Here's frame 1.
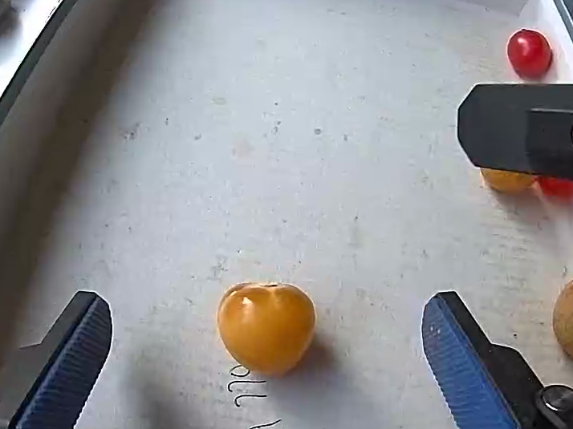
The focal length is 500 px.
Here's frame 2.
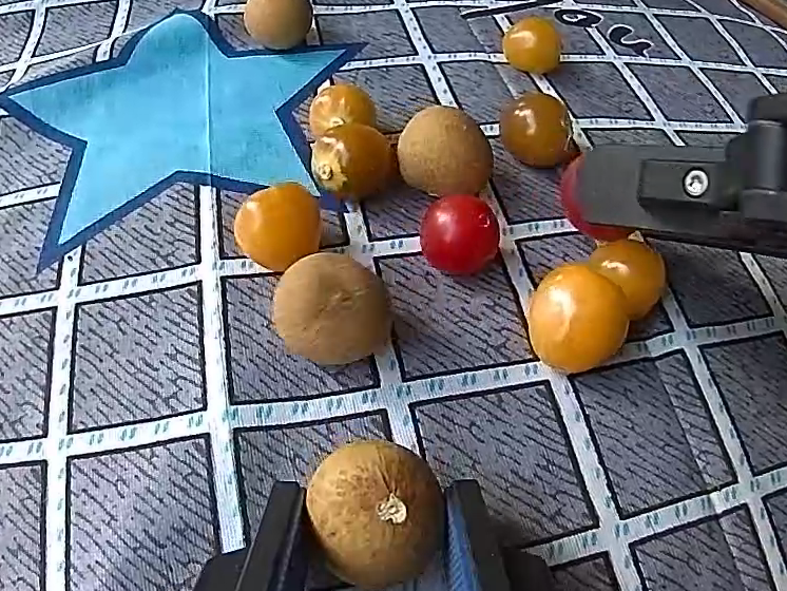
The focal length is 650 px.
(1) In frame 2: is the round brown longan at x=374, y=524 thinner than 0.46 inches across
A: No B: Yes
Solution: A
